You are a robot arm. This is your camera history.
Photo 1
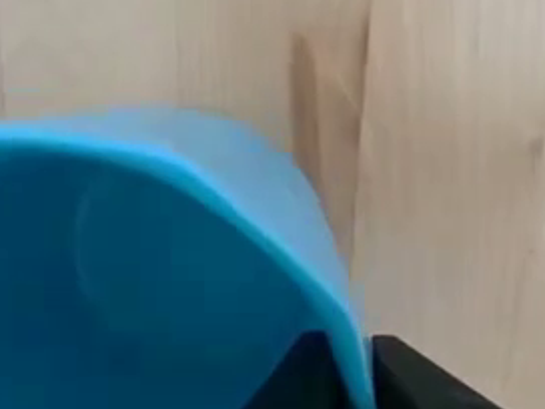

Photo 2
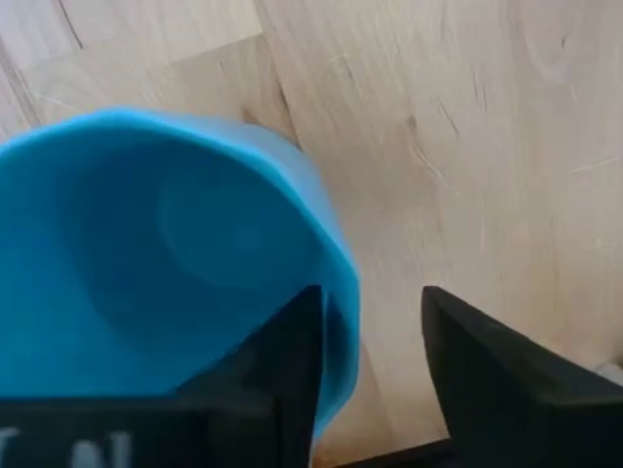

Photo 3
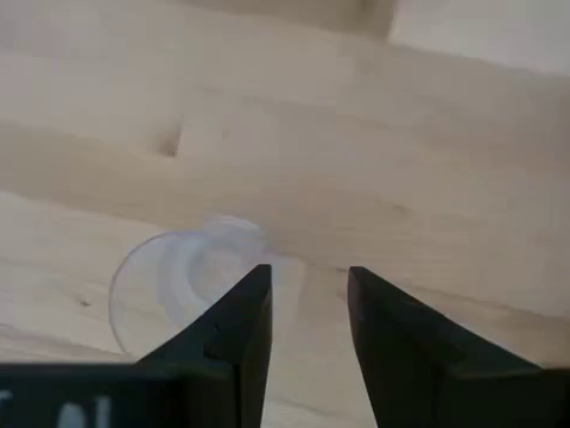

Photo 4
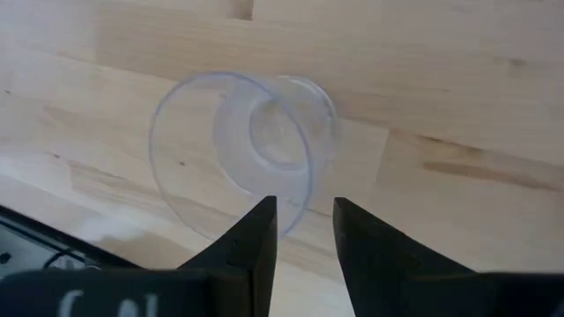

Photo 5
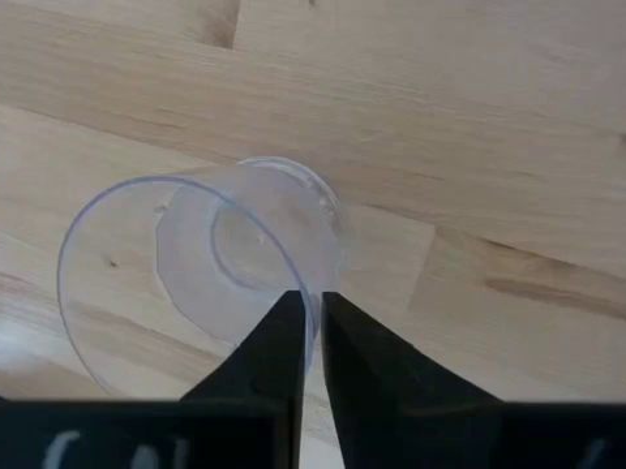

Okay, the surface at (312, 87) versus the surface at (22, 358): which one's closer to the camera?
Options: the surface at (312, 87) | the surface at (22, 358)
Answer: the surface at (312, 87)
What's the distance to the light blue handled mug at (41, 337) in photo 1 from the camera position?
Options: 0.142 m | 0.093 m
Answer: 0.142 m
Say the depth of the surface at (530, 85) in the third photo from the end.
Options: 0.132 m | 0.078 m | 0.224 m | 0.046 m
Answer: 0.224 m
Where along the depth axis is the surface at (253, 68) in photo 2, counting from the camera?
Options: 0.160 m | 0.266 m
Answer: 0.160 m
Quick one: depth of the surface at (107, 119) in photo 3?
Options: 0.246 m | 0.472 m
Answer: 0.246 m
